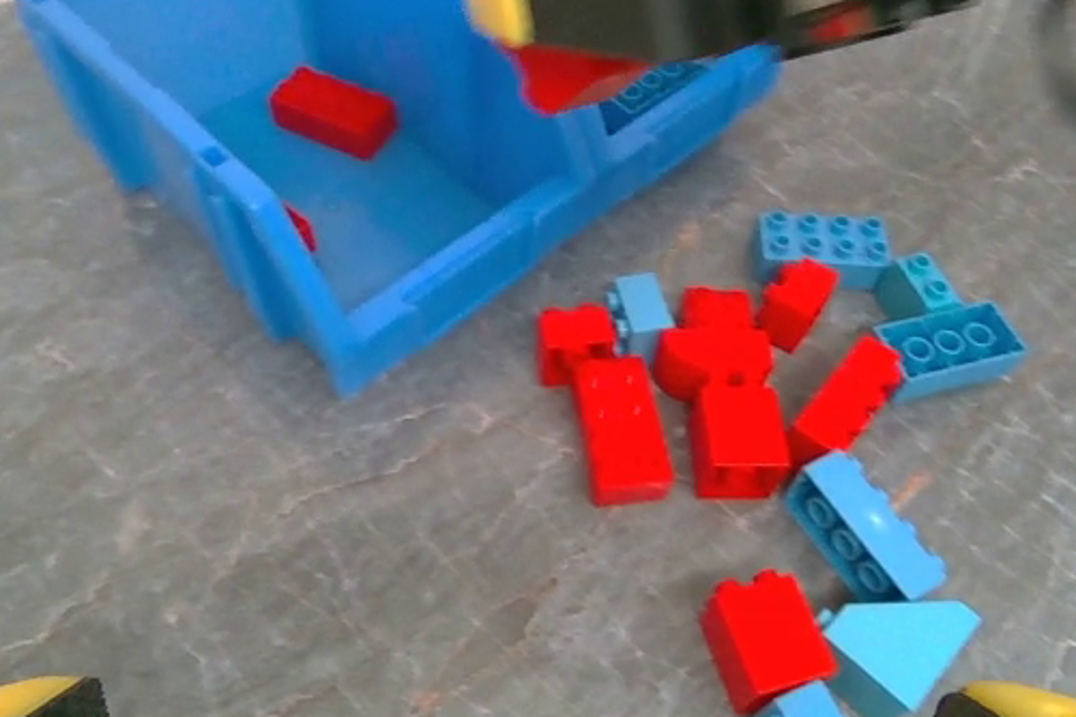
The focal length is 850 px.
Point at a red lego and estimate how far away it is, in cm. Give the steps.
Pixel: (767, 647)
Edge pixels: (736, 582), (788, 691)
Apparent size = sqrt((788 - 736)^2 + (691 - 582)^2) = 121 px
True size ≈ 4.1 cm
Distance from the camera = focal length * true size / apparent size = 850 * 4.1 / 121 = 28.8 cm
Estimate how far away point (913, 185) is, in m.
0.473
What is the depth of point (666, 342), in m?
0.372
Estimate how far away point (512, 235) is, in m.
0.375
